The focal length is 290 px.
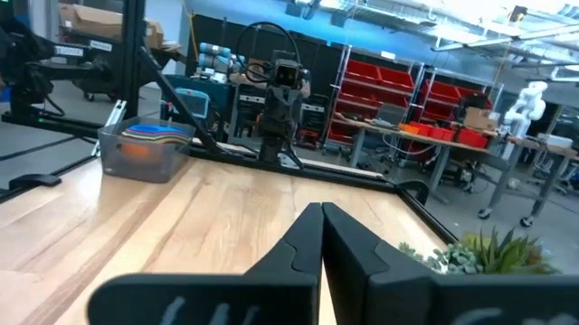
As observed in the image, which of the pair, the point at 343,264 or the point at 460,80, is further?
the point at 460,80

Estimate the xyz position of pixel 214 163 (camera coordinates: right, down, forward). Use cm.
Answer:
(-18.5, 0.0, 71.3)

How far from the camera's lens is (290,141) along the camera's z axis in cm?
75.1

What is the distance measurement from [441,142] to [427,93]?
135.2 centimetres

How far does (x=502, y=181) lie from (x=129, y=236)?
11.938ft

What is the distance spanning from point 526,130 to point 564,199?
2543 millimetres

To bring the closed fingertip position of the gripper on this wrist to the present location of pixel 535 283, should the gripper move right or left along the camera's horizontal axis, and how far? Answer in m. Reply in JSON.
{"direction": "right", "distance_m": 0.018}

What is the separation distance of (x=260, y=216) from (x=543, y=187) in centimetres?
379.5

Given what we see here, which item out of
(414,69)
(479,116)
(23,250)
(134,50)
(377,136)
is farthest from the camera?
(414,69)

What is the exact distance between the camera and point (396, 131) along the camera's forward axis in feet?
10.718

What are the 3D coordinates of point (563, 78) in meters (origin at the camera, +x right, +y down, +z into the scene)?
(4.109, -1.297, 4.362)

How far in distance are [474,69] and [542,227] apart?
263.6 cm

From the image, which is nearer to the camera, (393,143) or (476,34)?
(393,143)

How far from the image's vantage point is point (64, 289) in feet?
0.927

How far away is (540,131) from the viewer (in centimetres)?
311.0

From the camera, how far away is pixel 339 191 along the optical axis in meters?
0.707

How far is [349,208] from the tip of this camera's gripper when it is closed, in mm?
532

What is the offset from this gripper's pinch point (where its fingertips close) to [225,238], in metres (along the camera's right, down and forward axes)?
(-0.104, 0.090, 0.312)

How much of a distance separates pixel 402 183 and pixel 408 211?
123mm

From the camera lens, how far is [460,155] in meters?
3.453

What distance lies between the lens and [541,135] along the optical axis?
116.66 inches

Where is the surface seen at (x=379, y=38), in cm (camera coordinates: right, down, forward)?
(139.8, -198.0, 457.6)

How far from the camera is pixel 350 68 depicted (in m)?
4.111

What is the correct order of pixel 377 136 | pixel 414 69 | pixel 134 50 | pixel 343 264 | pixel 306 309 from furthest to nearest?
1. pixel 414 69
2. pixel 377 136
3. pixel 134 50
4. pixel 343 264
5. pixel 306 309

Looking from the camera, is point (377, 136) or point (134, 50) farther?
point (377, 136)

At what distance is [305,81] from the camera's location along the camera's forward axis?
627mm

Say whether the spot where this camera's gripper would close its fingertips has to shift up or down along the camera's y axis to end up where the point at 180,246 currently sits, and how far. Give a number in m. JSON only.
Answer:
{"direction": "down", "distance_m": 0.090}
